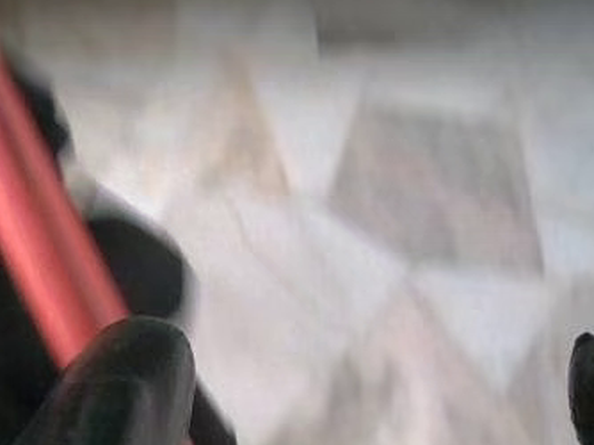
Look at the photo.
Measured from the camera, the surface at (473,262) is 92 cm away.
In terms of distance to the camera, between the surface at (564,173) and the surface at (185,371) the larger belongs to the surface at (564,173).
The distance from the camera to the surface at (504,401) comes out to 82 cm.
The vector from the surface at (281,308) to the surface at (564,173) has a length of 43 cm.
